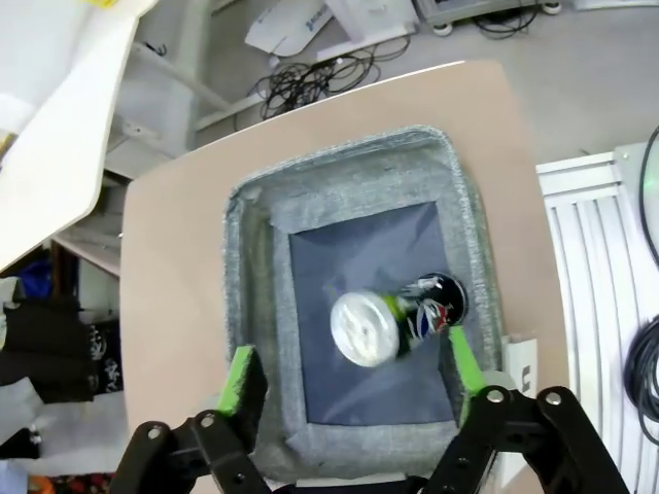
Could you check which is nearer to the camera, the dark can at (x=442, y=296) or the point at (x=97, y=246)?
The dark can at (x=442, y=296) is nearer.
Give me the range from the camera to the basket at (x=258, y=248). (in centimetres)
Approximately 38.3 centimetres.
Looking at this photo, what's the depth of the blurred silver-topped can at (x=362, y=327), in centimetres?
It's roughly 22.2 centimetres from the lens.
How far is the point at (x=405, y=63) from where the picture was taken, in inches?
About 52.2 inches.
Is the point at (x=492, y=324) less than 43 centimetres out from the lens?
yes
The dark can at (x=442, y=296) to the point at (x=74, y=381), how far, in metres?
Around 1.273 metres.
